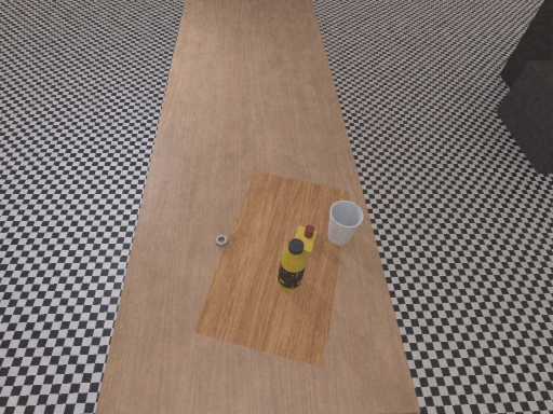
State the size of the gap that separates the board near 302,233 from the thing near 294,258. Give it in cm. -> 5
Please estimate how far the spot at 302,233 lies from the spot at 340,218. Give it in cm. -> 10
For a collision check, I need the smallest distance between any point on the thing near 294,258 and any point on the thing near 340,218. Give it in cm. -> 11
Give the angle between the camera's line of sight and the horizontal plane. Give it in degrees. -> 52
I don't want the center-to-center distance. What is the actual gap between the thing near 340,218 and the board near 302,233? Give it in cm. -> 3
